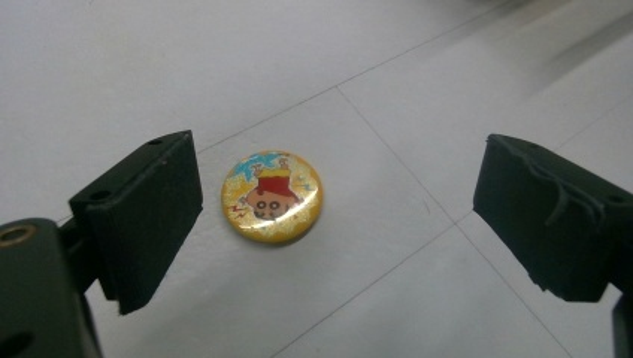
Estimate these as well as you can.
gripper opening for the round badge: 0.042 metres.
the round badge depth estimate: 0.139 metres.
